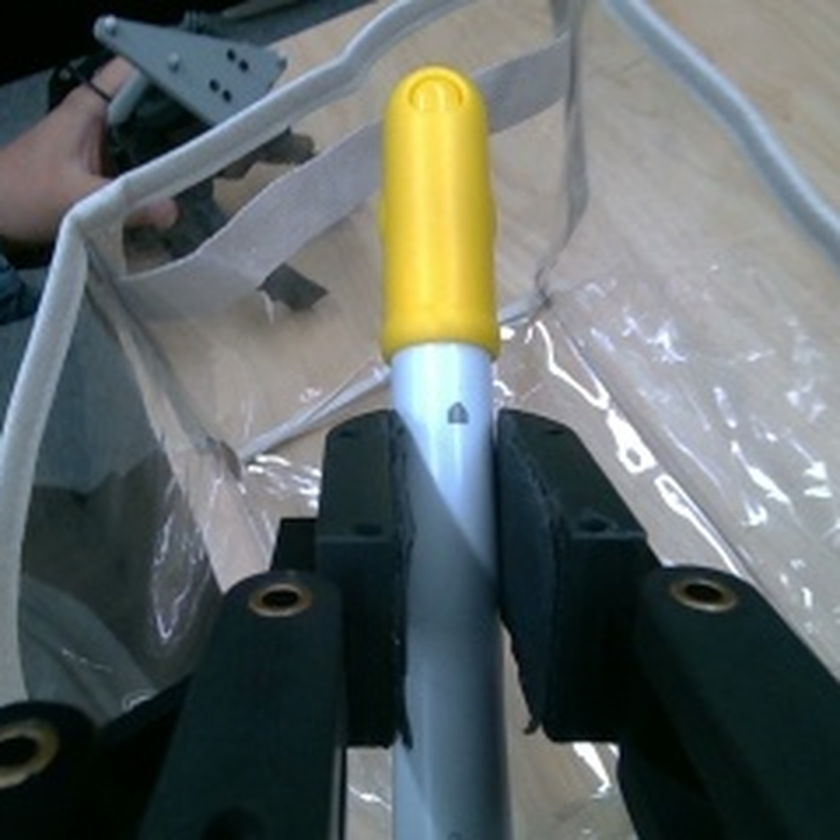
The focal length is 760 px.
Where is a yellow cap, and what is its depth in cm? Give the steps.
Location: (435, 131)
Opposite edges: (383, 211), (491, 211)
Apparent span = 491 − 383 = 108 px
Physical span ≈ 1.8 cm
Depth = focal length × physical span ÷ apparent span = 760 × 1.8 ÷ 108 = 12.7 cm
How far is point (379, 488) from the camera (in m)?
0.085
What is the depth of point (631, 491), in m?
0.362
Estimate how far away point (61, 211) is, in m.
0.382
